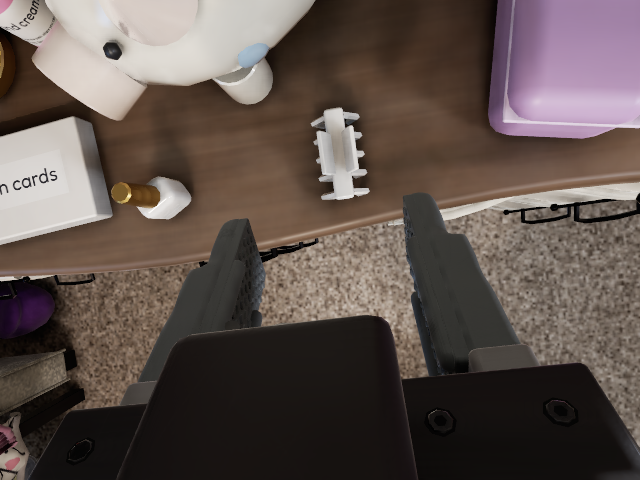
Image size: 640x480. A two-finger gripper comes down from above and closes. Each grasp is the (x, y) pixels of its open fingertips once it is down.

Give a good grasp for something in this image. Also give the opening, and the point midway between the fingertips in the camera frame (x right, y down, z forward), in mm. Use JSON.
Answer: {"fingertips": [[132, 222], [172, 171]], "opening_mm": 41, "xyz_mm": [-104, -27, 255]}

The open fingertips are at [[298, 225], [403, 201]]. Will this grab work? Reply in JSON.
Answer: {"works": false, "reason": "slips"}

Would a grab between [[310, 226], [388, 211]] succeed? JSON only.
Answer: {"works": false, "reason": "slips"}

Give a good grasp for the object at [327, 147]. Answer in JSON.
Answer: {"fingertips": [[302, 165], [381, 152]]}

